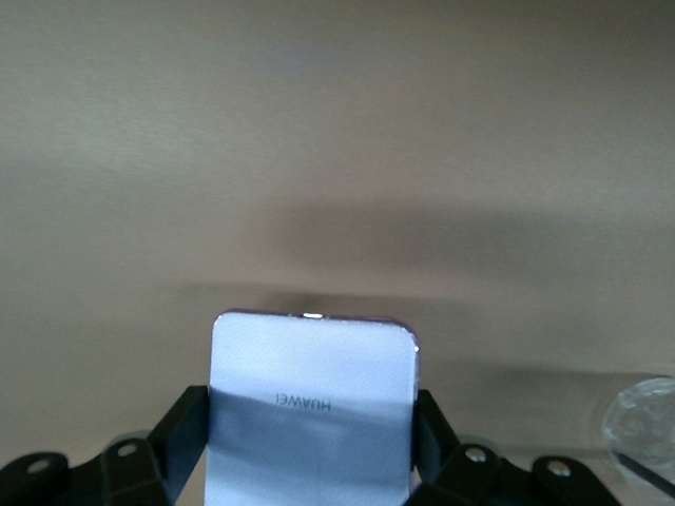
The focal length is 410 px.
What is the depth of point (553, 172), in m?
0.197
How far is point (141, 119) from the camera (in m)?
0.188
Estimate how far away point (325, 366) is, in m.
0.135
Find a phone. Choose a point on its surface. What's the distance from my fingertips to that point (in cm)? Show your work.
Where the fingertips would meet: at (313, 403), depth ≈ 16.4 cm
Phone: at (314, 390), depth ≈ 13.5 cm
Forward = object depth - fingertip depth = 13.5 - 16.4 = -2.9 cm
Right of the fingertips ≈ 0.2 cm
Down from the fingertips ≈ -1.5 cm
Straight-line distance = √(forward² + right² + down²) = √((-2.9)² + 0.2² + (-1.5)²) = 3.3 cm
